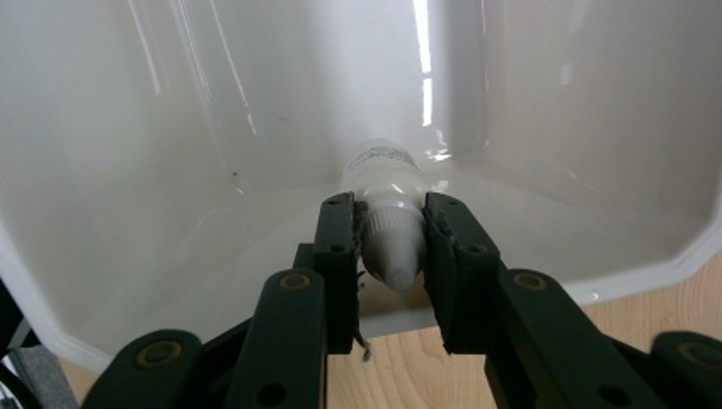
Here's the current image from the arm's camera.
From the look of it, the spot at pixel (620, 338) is 25.4 cm from the camera.
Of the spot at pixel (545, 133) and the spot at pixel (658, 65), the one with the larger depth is the spot at pixel (545, 133).
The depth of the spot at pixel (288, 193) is 20.9 cm.
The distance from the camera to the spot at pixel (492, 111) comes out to 19.4 cm.
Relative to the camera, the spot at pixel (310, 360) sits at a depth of 5.3 cm.
